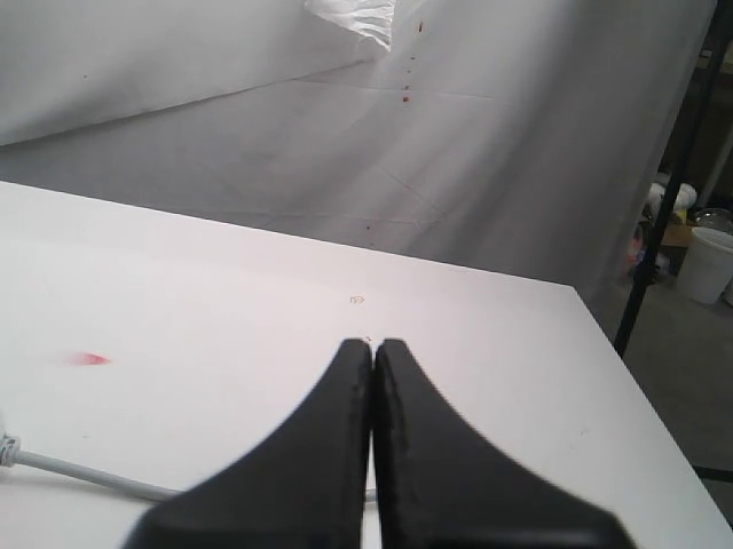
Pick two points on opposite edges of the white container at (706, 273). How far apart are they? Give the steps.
Physical span: about 32.9 cm
Edges: (697, 301), (719, 231)
Span in pixels = sqrt((719 - 697)^2 + (301 - 231)^2) = 73 px
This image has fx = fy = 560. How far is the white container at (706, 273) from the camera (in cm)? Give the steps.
Distance from the camera = focal length * physical span / span in pixels = 560 * 32.9 / 73 = 252.4 cm
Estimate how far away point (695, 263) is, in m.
2.49
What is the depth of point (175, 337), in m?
0.47
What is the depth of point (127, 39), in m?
0.90
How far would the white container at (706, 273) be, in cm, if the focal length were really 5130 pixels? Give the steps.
Distance from the camera = focal length * physical span / span in pixels = 5130 * 32.9 / 73 = 2312.0 cm
